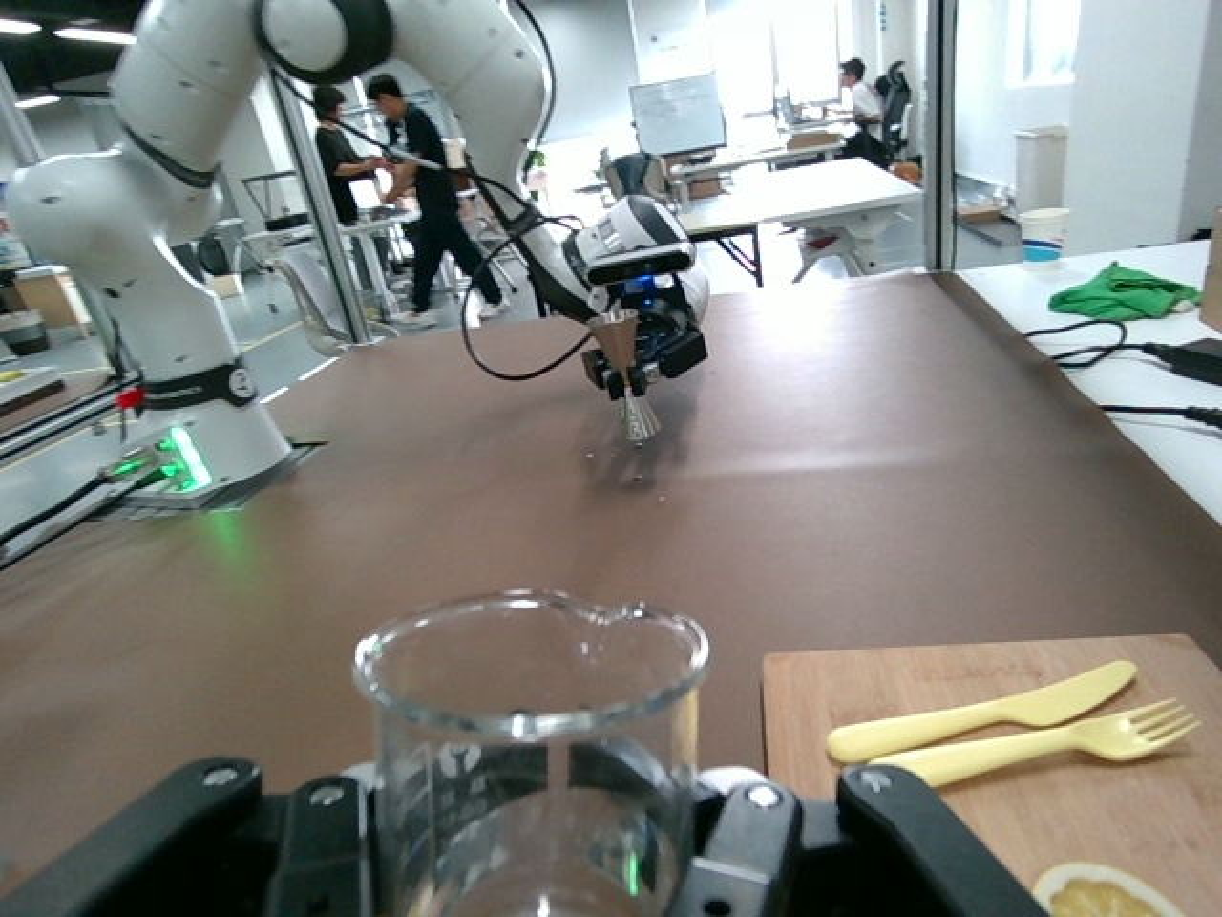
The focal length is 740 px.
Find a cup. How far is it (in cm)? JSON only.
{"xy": [596, 831], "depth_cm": 10.1}
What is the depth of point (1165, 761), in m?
0.346
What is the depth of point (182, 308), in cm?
85.2
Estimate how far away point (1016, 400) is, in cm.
77.2
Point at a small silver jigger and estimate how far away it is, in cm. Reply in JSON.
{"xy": [613, 329], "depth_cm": 78.0}
